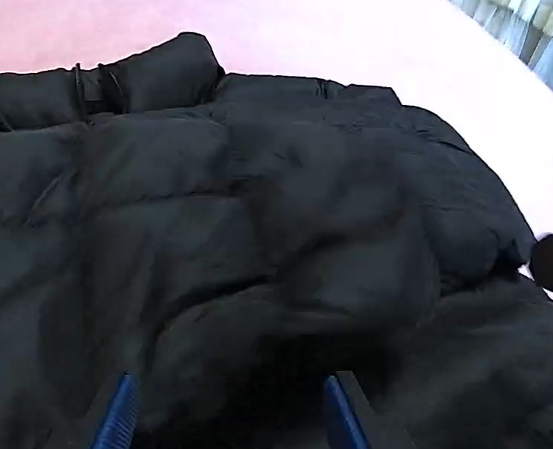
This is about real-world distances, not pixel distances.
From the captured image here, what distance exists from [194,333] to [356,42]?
0.467 metres

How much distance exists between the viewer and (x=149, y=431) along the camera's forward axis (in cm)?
14.1

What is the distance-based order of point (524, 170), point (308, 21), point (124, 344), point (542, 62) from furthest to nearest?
point (542, 62) > point (308, 21) > point (524, 170) > point (124, 344)

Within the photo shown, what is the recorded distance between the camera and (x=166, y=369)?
15.1 cm

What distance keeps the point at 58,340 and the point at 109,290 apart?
2.7 cm

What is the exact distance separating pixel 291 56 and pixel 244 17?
0.109 m

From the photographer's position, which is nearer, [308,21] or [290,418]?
[290,418]

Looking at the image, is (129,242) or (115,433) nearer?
(115,433)

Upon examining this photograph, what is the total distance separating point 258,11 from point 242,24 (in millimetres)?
55

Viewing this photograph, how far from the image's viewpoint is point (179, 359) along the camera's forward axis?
0.153 metres

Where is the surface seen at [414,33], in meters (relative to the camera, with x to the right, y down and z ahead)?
(0.197, -0.267, 0.585)

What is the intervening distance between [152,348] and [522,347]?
0.520 ft

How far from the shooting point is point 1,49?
413 millimetres

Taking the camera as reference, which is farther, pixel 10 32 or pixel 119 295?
pixel 10 32

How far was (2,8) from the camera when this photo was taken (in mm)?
496

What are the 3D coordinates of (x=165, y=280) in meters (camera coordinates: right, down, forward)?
(-0.041, 0.020, 0.166)

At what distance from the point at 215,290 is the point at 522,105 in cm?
52.1

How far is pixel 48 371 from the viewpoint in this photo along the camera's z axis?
0.466ft

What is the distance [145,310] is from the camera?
158 millimetres

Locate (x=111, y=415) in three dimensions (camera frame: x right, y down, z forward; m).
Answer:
(-0.035, 0.041, 0.088)

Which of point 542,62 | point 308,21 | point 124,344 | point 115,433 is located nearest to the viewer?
point 115,433

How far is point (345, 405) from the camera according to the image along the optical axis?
0.308ft

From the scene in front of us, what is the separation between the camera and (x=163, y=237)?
0.573 feet
